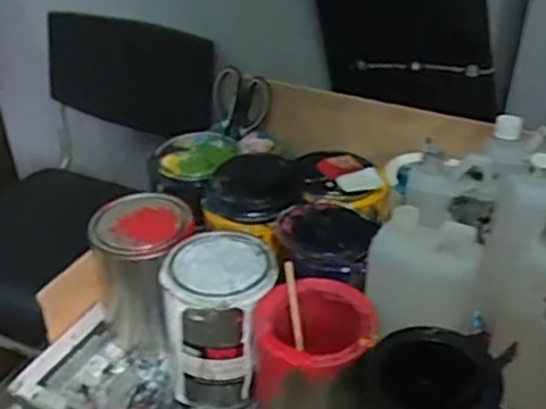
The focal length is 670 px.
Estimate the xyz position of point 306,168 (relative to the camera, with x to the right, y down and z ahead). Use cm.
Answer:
(3.9, -4.2, 78.0)

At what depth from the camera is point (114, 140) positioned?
1183mm

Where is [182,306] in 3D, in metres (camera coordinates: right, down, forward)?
(-0.083, 0.094, 0.618)

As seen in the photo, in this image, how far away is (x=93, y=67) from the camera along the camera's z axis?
1090mm

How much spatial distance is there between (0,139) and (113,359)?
731 mm

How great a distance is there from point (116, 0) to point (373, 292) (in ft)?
2.83

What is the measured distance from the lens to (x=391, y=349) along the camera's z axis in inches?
22.55

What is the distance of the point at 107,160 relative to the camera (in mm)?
1206

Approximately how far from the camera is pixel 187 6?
118.5 cm

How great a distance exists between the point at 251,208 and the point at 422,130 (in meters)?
0.26

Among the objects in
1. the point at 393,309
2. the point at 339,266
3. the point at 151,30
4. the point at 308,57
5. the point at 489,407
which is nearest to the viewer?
the point at 489,407

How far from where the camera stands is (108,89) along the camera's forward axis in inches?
43.67

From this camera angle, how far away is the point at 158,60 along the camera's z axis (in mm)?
1021

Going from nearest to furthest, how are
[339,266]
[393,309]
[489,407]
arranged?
[489,407], [393,309], [339,266]

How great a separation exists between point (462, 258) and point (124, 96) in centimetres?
69.6

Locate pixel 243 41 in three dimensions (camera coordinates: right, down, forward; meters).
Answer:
(-0.051, -0.289, 1.186)

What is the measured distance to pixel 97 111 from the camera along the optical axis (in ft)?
3.80

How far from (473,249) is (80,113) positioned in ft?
2.68

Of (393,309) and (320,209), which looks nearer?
(393,309)

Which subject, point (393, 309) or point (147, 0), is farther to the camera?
point (147, 0)

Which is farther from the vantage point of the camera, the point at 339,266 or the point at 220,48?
the point at 220,48

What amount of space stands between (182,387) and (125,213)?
194mm

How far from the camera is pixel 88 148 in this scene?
122.2cm
